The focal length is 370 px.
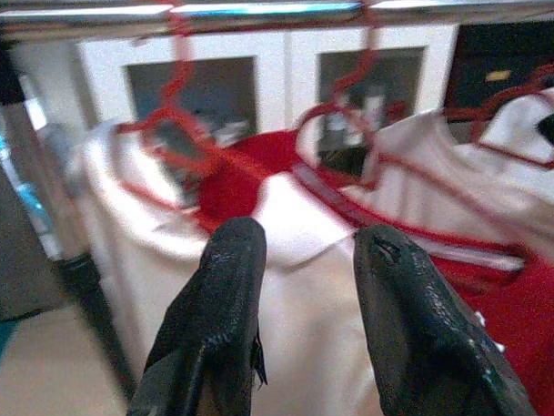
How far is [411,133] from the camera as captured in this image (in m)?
0.360

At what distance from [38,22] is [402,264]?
0.232 metres

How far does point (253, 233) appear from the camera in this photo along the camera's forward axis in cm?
8.6

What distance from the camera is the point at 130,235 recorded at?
0.257 meters

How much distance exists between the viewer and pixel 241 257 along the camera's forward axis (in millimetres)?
76

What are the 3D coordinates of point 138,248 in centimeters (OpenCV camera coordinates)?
(-9.8, 2.8, 26.0)

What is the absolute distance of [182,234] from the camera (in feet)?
0.793

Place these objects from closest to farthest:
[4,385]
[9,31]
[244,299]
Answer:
[244,299] < [9,31] < [4,385]

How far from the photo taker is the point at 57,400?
886 millimetres

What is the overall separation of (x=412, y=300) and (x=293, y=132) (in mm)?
239

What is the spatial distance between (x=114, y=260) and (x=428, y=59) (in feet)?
2.581

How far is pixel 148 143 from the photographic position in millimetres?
285

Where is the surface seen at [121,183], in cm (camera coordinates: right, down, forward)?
(-11.3, -1.8, 26.8)

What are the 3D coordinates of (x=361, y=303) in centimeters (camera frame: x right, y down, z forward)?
(2.1, 2.4, 9.1)

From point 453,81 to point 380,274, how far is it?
3.168ft

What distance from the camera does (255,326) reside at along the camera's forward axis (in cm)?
7.4

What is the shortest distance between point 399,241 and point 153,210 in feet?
0.694

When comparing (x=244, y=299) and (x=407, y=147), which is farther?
(x=407, y=147)

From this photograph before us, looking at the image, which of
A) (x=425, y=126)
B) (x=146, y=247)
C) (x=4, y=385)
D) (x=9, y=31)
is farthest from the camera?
(x=4, y=385)

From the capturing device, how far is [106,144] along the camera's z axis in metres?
0.280

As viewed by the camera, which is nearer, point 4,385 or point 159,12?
point 159,12

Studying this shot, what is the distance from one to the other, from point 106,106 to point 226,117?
0.260m

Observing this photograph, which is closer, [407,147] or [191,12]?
[191,12]
